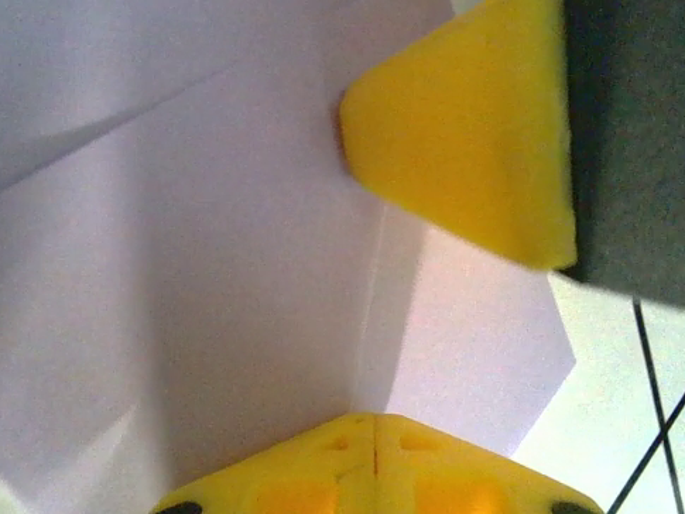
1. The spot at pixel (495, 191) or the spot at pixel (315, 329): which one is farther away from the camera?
spot at pixel (315, 329)
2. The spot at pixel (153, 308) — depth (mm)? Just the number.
74
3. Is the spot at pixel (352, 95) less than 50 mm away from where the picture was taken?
No.
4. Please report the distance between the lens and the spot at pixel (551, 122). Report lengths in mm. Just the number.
60
